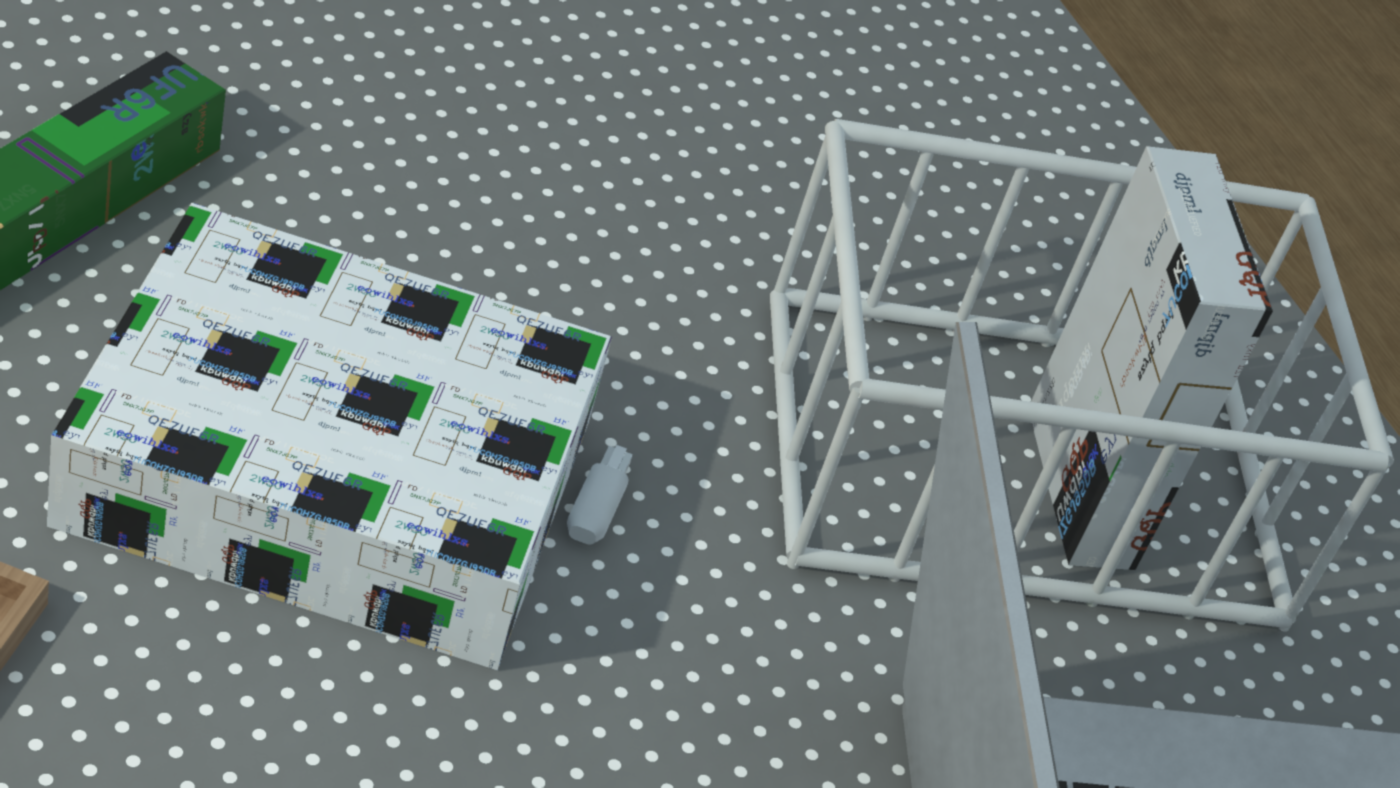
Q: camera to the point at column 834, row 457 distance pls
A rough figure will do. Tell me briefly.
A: Approximately 106 cm.
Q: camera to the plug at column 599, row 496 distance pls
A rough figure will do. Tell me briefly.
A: Approximately 110 cm.
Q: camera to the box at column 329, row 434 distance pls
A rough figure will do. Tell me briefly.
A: Approximately 102 cm.
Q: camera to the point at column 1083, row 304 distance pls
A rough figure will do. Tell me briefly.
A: Approximately 116 cm.
